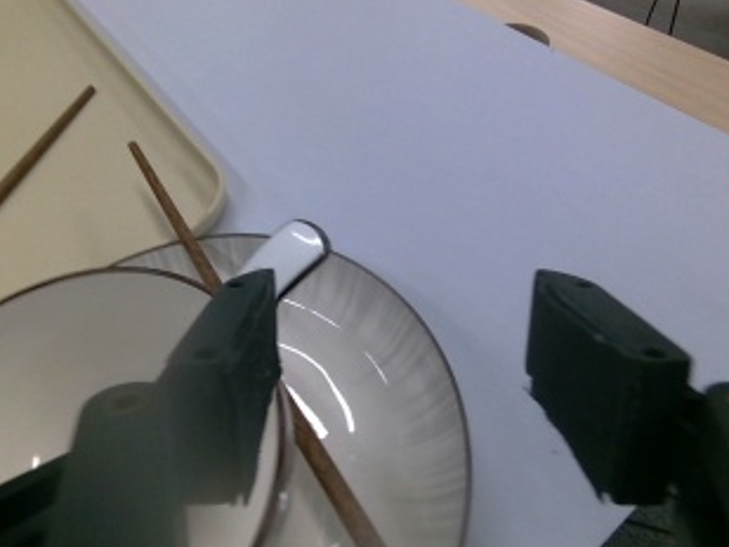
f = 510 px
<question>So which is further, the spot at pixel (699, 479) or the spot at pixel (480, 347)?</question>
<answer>spot at pixel (480, 347)</answer>
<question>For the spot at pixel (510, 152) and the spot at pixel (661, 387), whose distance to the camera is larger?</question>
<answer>spot at pixel (510, 152)</answer>
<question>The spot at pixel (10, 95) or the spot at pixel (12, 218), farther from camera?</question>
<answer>spot at pixel (10, 95)</answer>
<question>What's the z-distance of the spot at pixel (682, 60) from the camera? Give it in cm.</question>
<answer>38.6</answer>
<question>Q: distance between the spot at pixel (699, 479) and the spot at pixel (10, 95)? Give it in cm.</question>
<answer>42.1</answer>
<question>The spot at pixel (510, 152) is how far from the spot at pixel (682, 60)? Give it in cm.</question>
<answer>21.6</answer>
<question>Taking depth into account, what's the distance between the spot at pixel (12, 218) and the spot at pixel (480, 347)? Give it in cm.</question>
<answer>25.2</answer>
